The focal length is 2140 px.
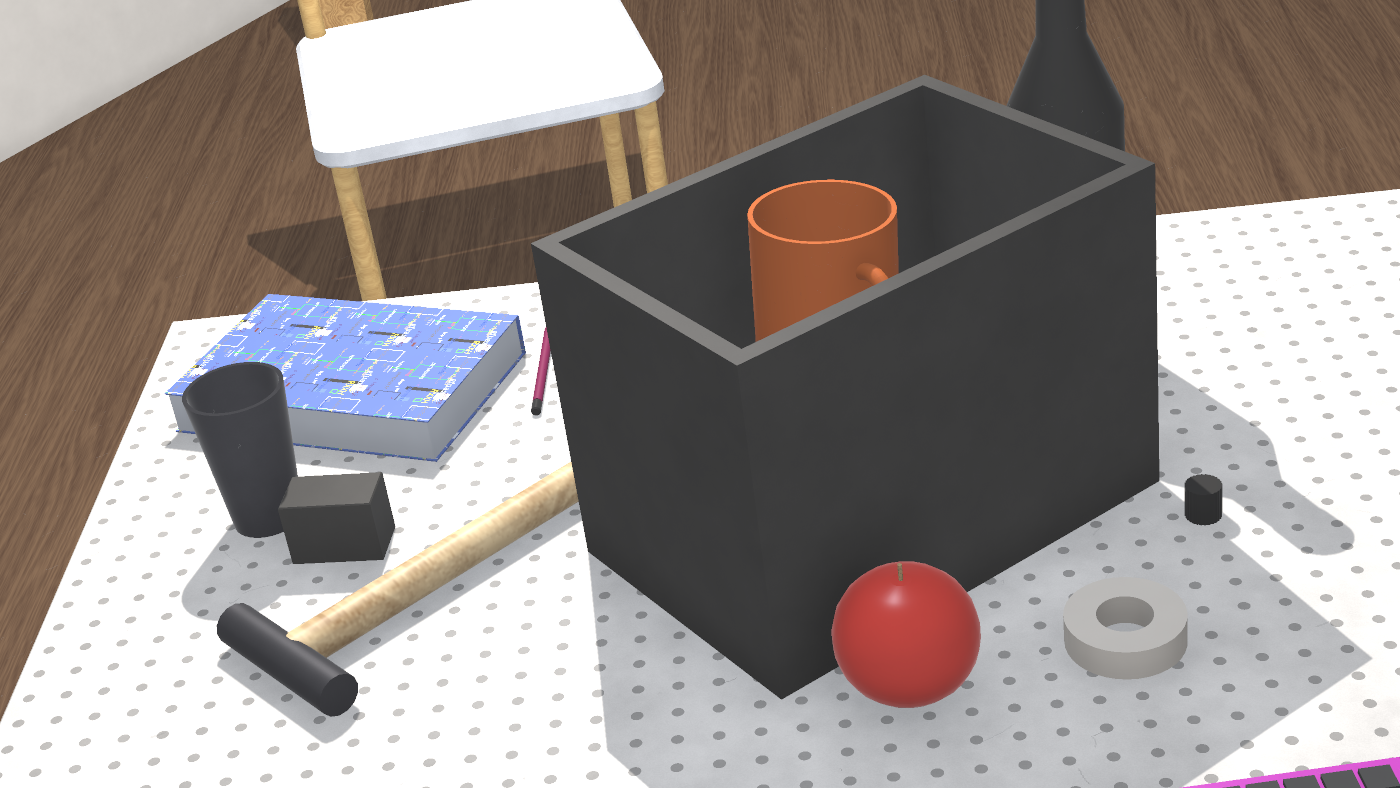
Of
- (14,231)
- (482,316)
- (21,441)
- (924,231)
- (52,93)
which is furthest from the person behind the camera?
(52,93)

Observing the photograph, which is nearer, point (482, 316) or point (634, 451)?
point (634, 451)

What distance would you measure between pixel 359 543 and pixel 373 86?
146.8 centimetres

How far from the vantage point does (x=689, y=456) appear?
117.3cm

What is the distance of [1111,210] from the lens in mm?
1213

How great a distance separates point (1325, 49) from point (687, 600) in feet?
8.655

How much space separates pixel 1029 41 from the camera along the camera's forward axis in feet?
12.301

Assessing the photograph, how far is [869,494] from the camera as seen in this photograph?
3.874ft

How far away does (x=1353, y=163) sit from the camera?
3209 millimetres

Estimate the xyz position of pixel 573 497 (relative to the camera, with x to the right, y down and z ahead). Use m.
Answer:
(-0.082, 0.067, 1.378)

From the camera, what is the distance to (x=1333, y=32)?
362.3cm

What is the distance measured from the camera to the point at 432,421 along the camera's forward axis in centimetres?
145.1

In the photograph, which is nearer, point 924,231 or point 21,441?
point 924,231

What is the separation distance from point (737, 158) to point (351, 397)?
0.355 m

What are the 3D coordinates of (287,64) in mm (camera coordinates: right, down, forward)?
(-790, -631, 4094)

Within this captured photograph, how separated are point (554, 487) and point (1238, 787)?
19.28 inches

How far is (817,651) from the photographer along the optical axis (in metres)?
1.203
